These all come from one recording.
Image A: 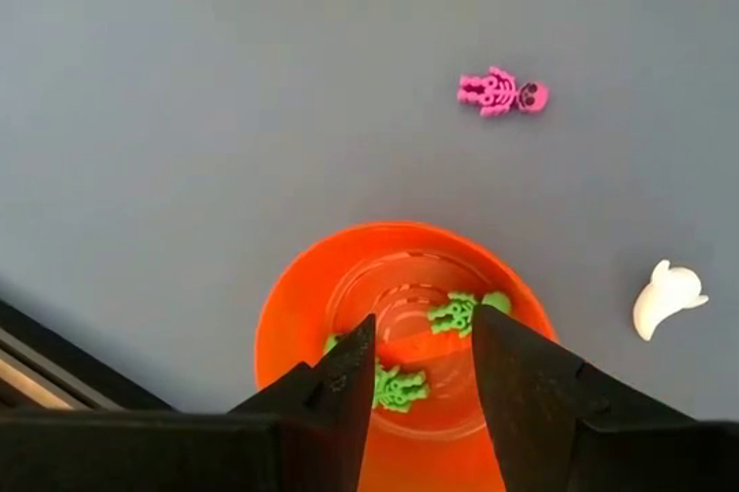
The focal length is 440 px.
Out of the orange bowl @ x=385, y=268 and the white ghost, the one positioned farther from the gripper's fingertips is the white ghost.
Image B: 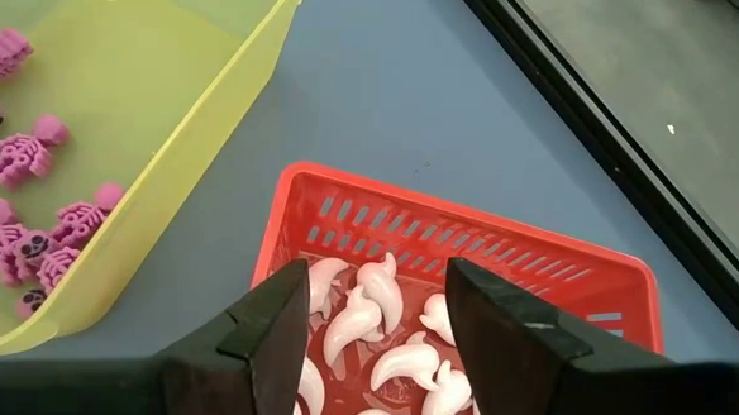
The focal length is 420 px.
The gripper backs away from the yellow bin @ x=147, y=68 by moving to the right.
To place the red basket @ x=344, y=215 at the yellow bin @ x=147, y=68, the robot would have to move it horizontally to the left in the image.
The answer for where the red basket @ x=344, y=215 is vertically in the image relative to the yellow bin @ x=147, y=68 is down.
